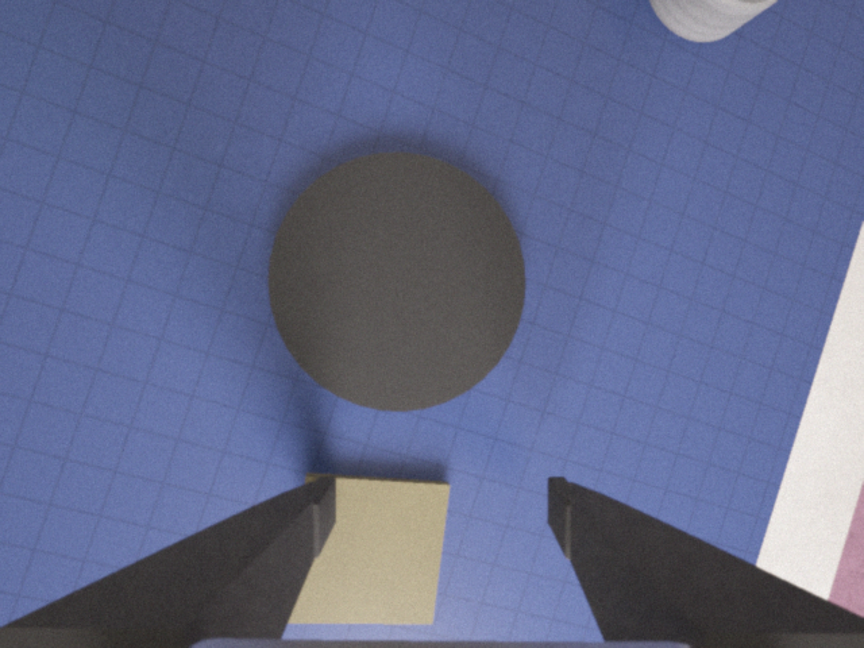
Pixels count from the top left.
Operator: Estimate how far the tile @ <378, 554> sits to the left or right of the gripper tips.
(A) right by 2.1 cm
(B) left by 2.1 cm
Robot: (B)
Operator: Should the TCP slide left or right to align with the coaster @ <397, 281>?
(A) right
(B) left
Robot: (B)
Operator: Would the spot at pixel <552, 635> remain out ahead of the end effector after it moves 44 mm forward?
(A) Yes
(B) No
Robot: (B)
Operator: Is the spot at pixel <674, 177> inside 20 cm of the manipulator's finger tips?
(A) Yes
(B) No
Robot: (A)
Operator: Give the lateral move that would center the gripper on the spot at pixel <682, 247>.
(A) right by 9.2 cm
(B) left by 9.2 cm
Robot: (A)
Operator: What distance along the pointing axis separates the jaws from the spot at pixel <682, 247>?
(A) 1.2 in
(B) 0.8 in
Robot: (A)
